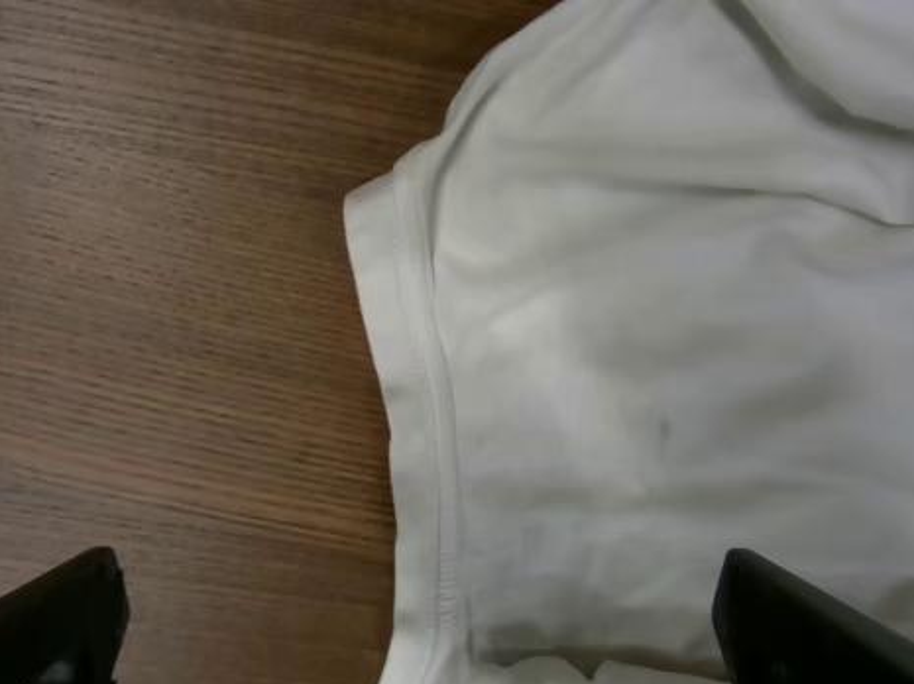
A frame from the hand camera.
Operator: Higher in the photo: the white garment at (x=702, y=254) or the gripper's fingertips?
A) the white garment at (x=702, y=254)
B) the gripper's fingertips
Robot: A
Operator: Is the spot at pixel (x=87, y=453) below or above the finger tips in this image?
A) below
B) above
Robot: B
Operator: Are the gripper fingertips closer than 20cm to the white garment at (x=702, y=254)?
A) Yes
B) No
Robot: A
